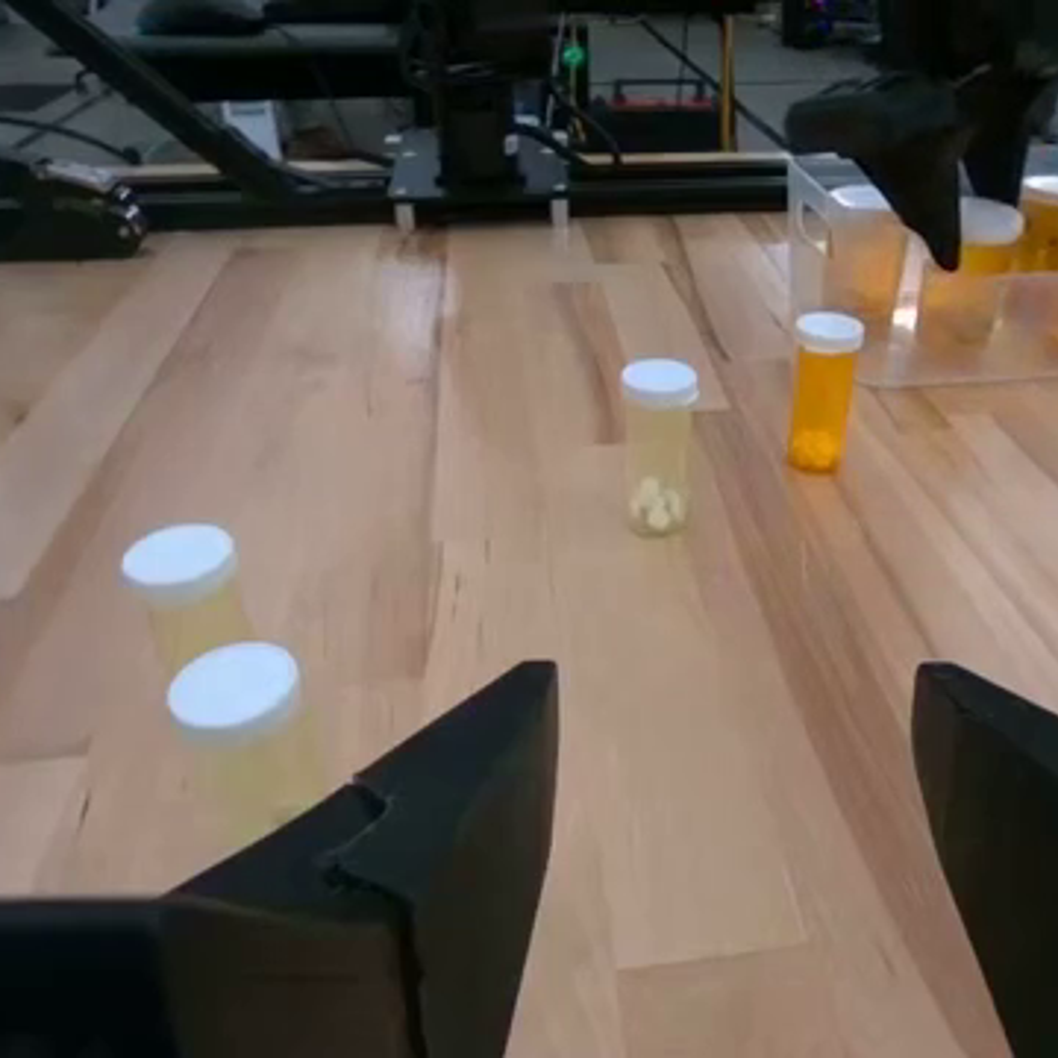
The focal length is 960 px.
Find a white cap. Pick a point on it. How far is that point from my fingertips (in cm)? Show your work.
Where the fingertips would meet: at (753, 695), depth: about 10.9 cm
White cap: at (177, 562), depth: about 24.4 cm
Ahead = object depth - fingertip depth = 24.4 - 10.9 = 13.5 cm
Right of the fingertips: about -13.4 cm
Down from the fingertips: about -1.1 cm
Straight-line distance = sqrt(ahead^2 + right^2 + down^2) = sqrt(13.5^2 + (-13.4)^2 + (-1.1)^2) = 19.1 cm
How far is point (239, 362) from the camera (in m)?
0.488
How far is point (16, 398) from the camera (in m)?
0.453
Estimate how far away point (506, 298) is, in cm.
56.8
